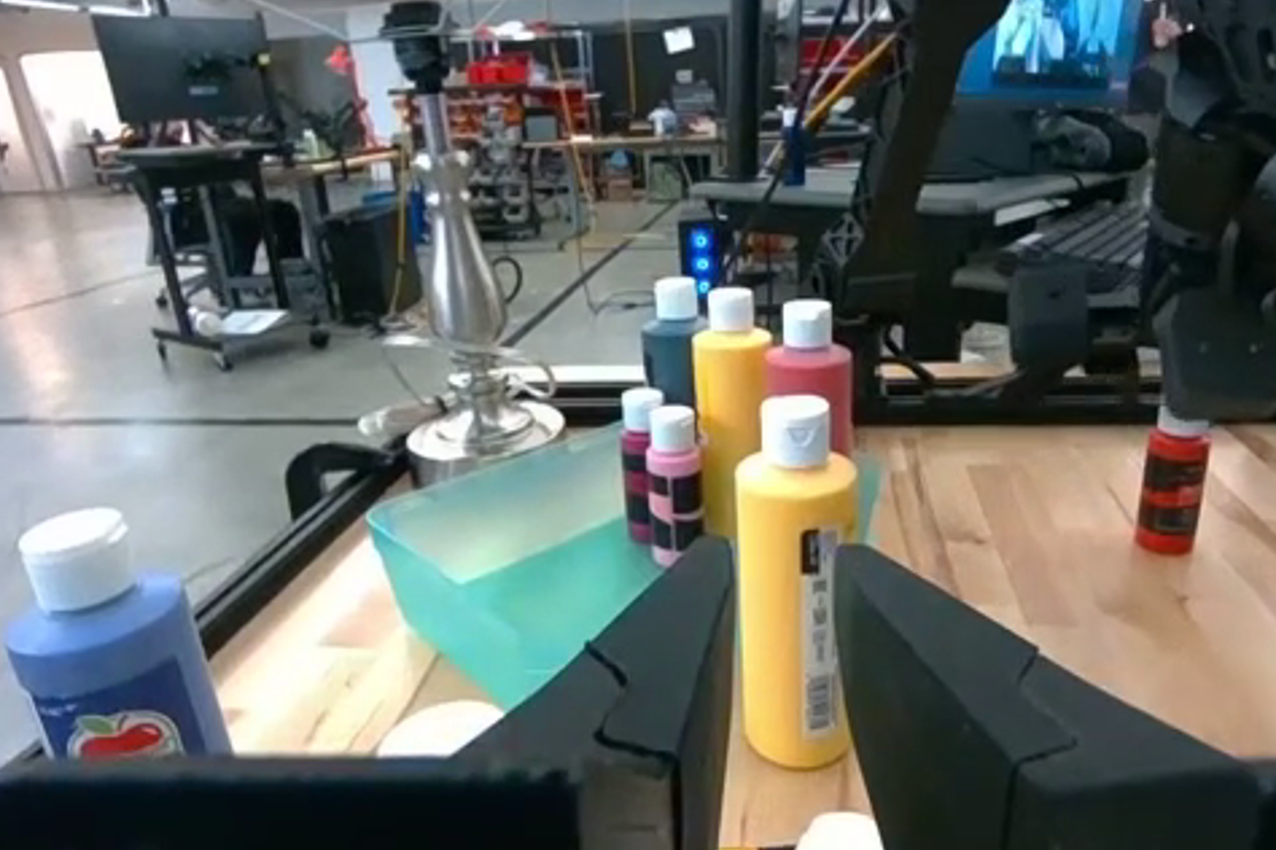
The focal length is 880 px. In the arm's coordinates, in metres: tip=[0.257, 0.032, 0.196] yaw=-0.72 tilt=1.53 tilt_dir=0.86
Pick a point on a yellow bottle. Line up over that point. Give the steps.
Yellow bottle: pixel (795, 480)
Where the gripper would land: below the picture
Error right in the picture ≈ 0.019 m
Error up in the picture ≈ 0.215 m
Picture right, in the arm's axes = (cos(yaw), sin(yaw)) = (cos(-0.72), sin(-0.72)) = (0.752, -0.659)
Picture up, in the arm's axes = (-sin(yaw), cos(yaw)) = (0.659, 0.752)
Move = error right × picture right + error up × picture up = 0.019 × (0.752, -0.659) + 0.215 × (0.659, 0.752) = (0.156, 0.149) m
Goal = tip + move = (0.257, 0.032) + (0.156, 0.149) = (0.413, 0.181) m
Length of the move = √(0.156² + 0.149²) = 0.216 m
Lined up before moving (within 0.02 m)? 0.216 ≥ 0.02, so no
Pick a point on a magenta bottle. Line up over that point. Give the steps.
Magenta bottle: pixel (808, 361)
Where the gripper would land: below the picture
Error right in the picture ≈ 0.038 m
Error up in the picture ≈ 0.358 m
Picture right, in the arm's axes = (cos(yaw), sin(yaw)) = (cos(-0.72), sin(-0.72)) = (0.752, -0.659)
Picture up, in the arm's axes = (-sin(yaw), cos(yaw)) = (0.659, 0.752)
Move = error right × picture right + error up × picture up = 0.038 × (0.752, -0.659) + 0.358 × (0.659, 0.752) = (0.264, 0.244) m
Goal = tip + move = (0.257, 0.032) + (0.264, 0.244) = (0.521, 0.276) m
Length of the move = √(0.264² + 0.244²) = 0.359 m
Lined up before moving (within 0.02 m)? 0.359 ≥ 0.02, so no
